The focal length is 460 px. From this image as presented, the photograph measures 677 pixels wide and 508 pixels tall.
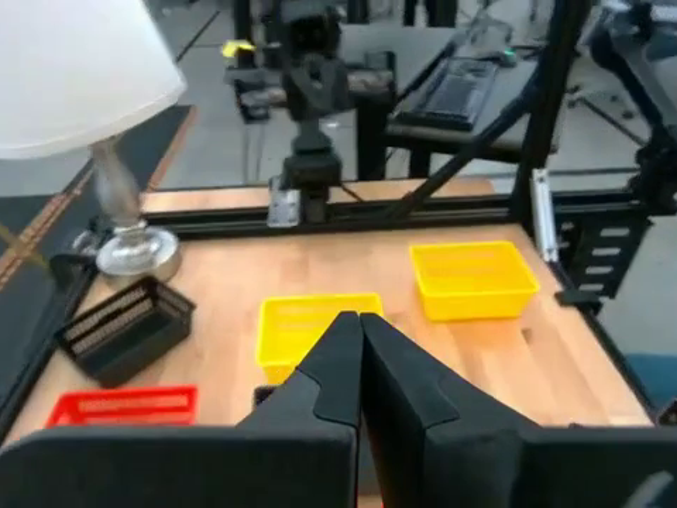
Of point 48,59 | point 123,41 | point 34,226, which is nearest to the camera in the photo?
point 48,59

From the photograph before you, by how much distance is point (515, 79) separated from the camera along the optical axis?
1152mm

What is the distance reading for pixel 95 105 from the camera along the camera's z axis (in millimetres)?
475

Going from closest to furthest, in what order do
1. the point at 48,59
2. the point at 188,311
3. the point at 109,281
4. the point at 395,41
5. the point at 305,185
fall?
1. the point at 48,59
2. the point at 188,311
3. the point at 109,281
4. the point at 305,185
5. the point at 395,41

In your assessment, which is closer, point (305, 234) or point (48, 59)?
point (48, 59)

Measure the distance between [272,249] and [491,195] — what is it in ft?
1.385

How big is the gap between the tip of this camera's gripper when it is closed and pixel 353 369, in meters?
0.034

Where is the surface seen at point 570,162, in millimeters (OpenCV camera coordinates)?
(1423, -559, 2871)

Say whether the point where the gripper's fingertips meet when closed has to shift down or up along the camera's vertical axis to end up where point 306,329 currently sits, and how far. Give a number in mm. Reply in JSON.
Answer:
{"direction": "down", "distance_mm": 80}

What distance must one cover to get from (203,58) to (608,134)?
4083 mm

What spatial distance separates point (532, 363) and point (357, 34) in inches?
46.97

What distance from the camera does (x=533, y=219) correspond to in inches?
31.36

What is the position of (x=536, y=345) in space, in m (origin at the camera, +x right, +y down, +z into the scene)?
(0.254, 0.117, 0.596)

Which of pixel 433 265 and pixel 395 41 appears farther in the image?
pixel 395 41

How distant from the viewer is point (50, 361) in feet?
1.898

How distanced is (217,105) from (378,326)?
414.4cm

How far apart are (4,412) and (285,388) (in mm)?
592

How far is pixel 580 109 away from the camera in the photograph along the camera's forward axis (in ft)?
11.749

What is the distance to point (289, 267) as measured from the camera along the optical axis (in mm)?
734

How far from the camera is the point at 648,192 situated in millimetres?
821

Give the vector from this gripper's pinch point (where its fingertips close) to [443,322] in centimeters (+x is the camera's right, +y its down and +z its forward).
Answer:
(13.8, 7.4, 52.2)

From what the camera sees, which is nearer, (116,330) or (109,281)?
(116,330)

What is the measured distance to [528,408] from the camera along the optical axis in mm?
520

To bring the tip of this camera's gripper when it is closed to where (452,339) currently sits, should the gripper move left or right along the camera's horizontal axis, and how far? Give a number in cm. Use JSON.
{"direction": "right", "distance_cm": 14.3}

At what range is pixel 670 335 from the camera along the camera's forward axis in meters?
1.750

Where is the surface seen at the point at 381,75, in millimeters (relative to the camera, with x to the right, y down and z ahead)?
(47, -197, 507)
